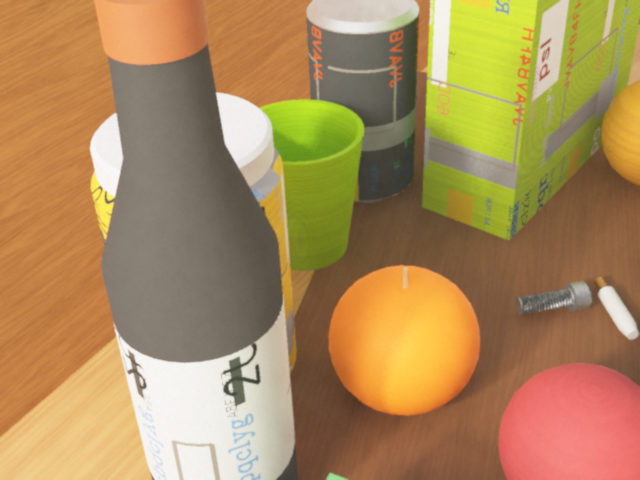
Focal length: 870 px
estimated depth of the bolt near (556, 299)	459mm
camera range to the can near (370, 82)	501mm
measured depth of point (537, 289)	482mm
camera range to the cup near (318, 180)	457mm
